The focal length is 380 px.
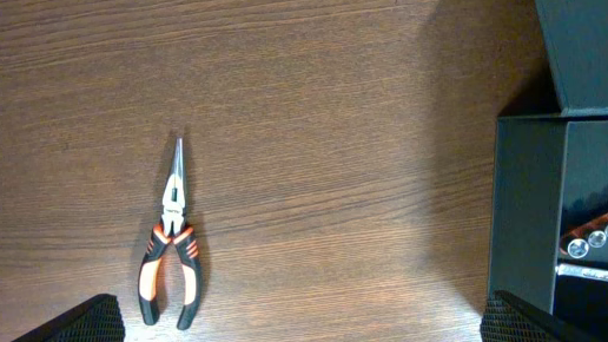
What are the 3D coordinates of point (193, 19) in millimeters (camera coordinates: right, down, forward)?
(-88, -120, 305)

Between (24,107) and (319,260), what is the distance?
281 mm

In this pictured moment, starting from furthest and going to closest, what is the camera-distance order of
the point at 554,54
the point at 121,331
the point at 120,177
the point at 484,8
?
1. the point at 120,177
2. the point at 484,8
3. the point at 554,54
4. the point at 121,331

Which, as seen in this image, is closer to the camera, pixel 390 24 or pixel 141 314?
pixel 390 24

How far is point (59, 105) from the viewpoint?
12.53 inches

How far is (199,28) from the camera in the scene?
30.6cm

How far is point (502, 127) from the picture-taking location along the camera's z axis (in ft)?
1.007

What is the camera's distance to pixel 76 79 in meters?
0.315

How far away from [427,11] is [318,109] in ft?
0.373

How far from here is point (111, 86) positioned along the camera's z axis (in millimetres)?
315

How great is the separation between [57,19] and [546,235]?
40.1 centimetres

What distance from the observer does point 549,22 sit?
24.7cm

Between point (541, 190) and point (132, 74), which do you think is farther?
point (132, 74)

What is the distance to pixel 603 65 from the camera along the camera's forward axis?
0.772 feet

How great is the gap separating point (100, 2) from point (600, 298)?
19.19 inches

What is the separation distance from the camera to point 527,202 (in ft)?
0.902

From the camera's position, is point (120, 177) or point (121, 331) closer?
point (121, 331)

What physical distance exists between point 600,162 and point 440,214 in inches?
5.36

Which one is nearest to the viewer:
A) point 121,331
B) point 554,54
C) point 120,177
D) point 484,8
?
point 121,331

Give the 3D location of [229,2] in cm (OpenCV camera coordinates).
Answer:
(-5.9, -13.2, 30.3)

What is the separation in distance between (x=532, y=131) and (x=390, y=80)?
10.9 cm

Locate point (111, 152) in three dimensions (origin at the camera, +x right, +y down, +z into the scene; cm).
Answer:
(-16.3, -1.5, 32.3)

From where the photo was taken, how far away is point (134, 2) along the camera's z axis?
0.305 meters
